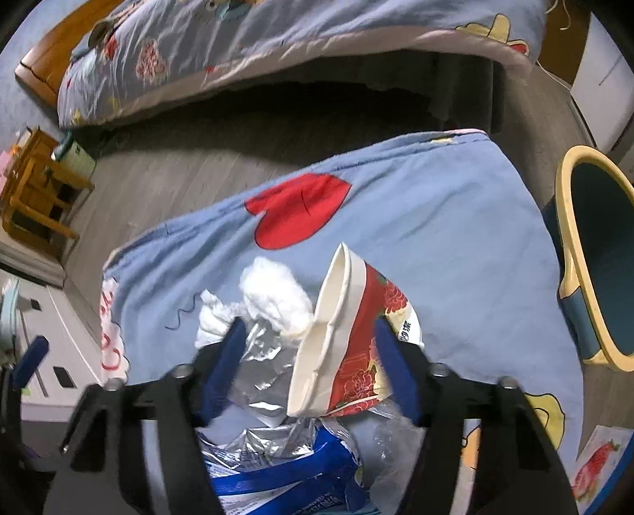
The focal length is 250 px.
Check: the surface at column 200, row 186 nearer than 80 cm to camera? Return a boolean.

true

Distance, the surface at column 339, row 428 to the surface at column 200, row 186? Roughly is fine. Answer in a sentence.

In the real scene, the surface at column 339, row 428 and the surface at column 200, row 186 are separated by 63 cm, point to point.

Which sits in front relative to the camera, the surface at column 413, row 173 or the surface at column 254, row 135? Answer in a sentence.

In the comparison between the surface at column 413, row 173 and the surface at column 254, row 135, the closer to the camera is the surface at column 413, row 173.

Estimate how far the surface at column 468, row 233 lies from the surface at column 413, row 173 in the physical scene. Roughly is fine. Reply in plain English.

Straight-line distance, the surface at column 413, row 173 to the surface at column 468, row 233: 7 cm.

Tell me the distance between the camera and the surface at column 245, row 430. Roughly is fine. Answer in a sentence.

The distance from the camera to the surface at column 245, row 430 is 16 cm.

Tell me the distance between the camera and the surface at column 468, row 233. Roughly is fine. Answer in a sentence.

Looking through the camera, the surface at column 468, row 233 is about 18 cm away.

